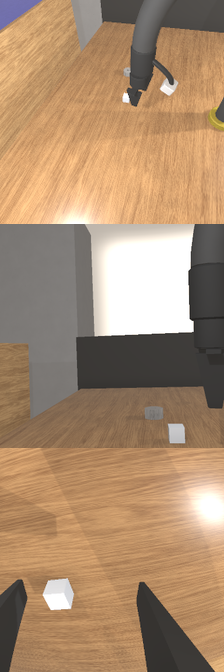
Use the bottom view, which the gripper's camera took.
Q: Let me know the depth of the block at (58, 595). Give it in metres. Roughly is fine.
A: 0.18 m
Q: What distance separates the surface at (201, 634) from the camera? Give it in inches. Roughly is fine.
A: 11 in
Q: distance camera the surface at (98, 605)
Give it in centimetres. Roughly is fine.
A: 22 cm
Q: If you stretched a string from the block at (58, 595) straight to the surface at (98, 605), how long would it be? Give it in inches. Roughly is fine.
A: 2 in
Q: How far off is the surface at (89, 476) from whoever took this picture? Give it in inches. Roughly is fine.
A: 5 in
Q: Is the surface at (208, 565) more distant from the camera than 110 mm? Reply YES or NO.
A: YES
